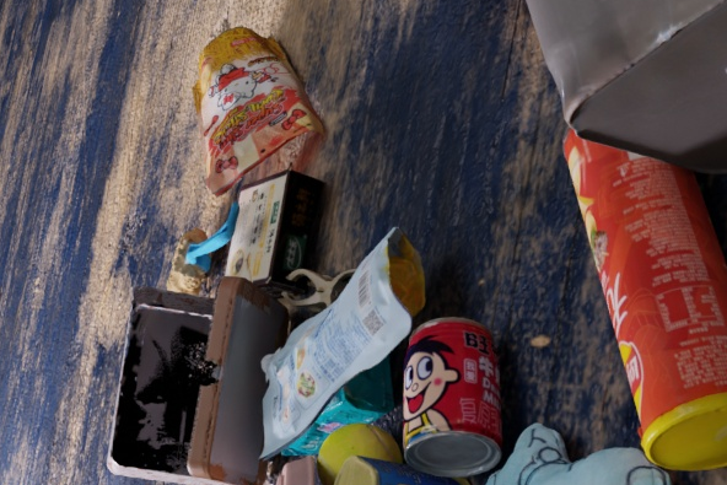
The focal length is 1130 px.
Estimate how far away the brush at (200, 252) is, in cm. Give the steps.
Edge pixels: (232, 201), (178, 292)
True size parallel to the image plane ≈ 10.9 cm
Size in pixels = √((232 - 178)² + (292 - 201)²) = 106 px
Distance = focal length × true size / size in pixels = 1130 × 10.9 / 106 = 116.2 cm
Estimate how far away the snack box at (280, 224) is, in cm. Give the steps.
Edge pixels: (299, 172), (274, 291)
True size parallel to the image plane ≈ 11.6 cm
Size in pixels = √((299 - 274)² + (291 - 172)²) = 122 px
Distance = focal length × true size / size in pixels = 1130 × 11.6 / 122 = 107.4 cm
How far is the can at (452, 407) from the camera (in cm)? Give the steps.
Edge pixels: (454, 317), (450, 478)
True size parallel to the image plane ≈ 11.0 cm
Size in pixels = √((454 - 450)² + (478 - 317)²) = 161 px
Distance = focal length × true size / size in pixels = 1130 × 11.0 / 161 = 77.2 cm
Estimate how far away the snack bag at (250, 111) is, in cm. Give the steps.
Edge pixels: (206, 44), (274, 154)
True size parallel to the image plane ≈ 13.3 cm
Size in pixels = √((274 - 206)² + (154 - 44)²) = 129 px
Distance = focal length × true size / size in pixels = 1130 × 13.3 / 129 = 116.5 cm
